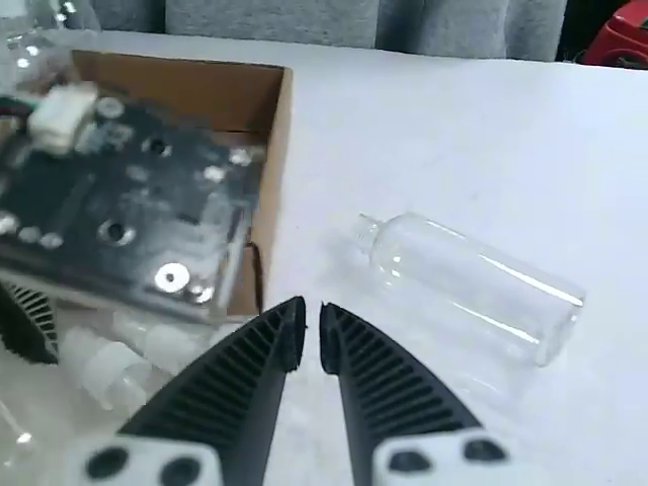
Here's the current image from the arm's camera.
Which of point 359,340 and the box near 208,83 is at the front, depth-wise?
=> point 359,340
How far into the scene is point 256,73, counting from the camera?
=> about 34.8 cm
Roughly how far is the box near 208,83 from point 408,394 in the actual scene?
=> about 32.1 cm
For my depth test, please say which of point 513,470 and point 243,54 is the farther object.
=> point 243,54
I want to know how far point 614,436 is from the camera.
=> about 23.5 cm
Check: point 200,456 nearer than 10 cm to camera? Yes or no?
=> yes
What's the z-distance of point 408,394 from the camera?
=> about 9.4 cm
